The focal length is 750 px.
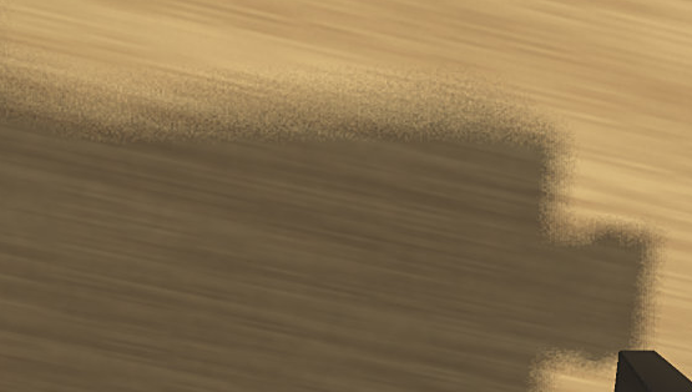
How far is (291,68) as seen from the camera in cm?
13.4

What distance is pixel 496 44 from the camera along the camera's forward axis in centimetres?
13.3

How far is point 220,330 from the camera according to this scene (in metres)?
0.148

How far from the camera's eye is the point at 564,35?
13.3cm

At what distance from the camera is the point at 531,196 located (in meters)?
0.142

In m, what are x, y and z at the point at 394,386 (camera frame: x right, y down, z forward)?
(0.010, 0.039, 0.152)

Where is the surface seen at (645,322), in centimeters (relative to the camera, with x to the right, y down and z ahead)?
(5.9, 2.5, 14.9)

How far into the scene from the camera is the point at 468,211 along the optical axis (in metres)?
0.142

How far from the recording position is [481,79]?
135 millimetres

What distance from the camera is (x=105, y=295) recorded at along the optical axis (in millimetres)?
146

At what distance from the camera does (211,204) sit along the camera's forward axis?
0.141 metres
